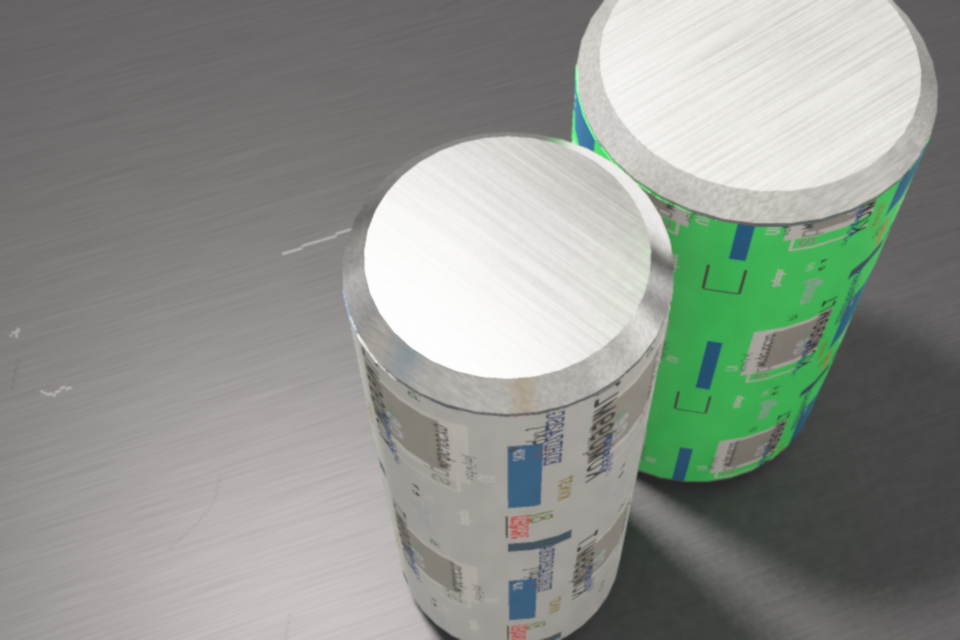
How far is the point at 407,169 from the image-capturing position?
222mm

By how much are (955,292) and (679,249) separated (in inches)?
5.79

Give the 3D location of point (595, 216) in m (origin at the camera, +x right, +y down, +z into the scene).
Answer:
(0.018, -0.017, 0.216)

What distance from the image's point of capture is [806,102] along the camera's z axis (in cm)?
24.1

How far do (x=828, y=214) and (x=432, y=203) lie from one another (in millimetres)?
70

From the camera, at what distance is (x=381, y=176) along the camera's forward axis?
1.264ft

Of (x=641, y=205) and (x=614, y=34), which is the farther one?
(x=614, y=34)

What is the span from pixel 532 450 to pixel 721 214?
0.055 m

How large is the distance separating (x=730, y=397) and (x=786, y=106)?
0.245 feet

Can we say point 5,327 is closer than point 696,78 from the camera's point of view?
No

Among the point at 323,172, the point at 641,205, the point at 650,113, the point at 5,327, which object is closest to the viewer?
the point at 641,205

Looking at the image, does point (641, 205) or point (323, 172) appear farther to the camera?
point (323, 172)

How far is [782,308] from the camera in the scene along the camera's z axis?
26.0 cm

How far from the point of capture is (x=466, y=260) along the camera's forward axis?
212mm

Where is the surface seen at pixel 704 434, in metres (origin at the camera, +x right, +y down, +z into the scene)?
(0.051, 0.026, 0.308)

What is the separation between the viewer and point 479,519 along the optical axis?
0.242 meters

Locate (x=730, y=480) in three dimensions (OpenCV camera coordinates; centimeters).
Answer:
(6.2, 4.0, 33.7)

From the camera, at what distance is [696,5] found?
0.831ft

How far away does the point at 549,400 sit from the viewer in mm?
203

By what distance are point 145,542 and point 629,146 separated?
16.6 centimetres

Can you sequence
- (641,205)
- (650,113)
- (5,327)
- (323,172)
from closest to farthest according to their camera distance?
1. (641,205)
2. (650,113)
3. (5,327)
4. (323,172)

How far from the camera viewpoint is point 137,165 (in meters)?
0.389
